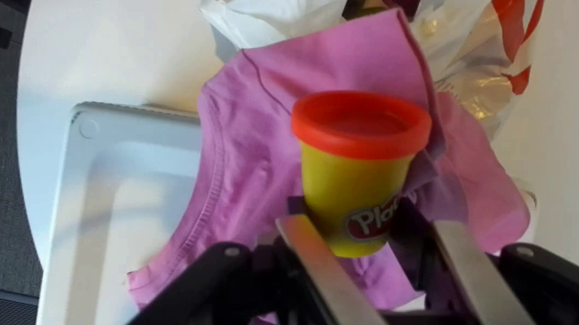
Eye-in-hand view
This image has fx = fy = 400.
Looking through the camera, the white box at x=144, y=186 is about 29.9 centimeters away.
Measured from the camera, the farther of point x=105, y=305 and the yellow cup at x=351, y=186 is point x=105, y=305.
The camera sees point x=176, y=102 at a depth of 44.5 centimeters.
